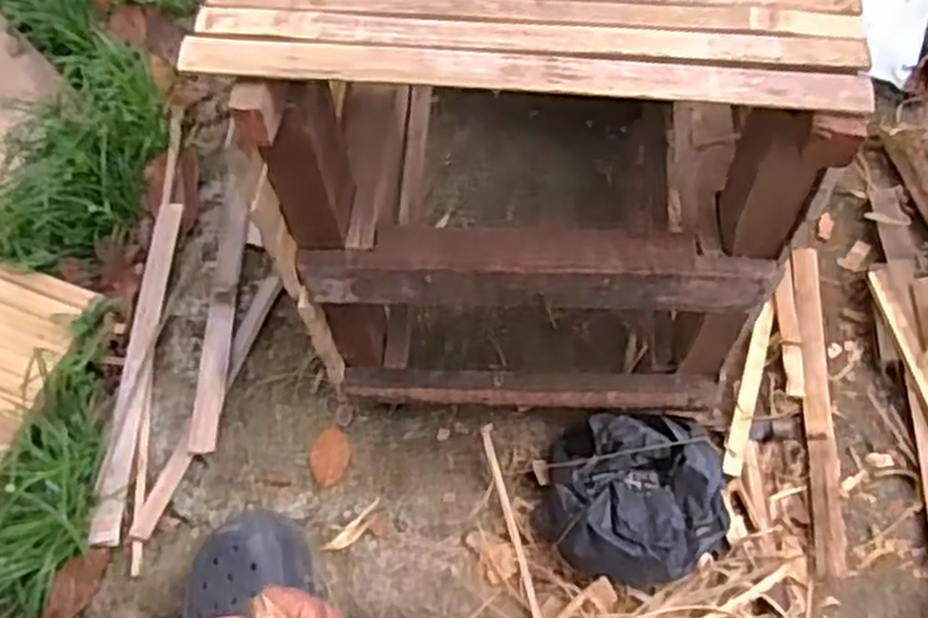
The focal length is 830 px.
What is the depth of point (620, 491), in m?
0.769
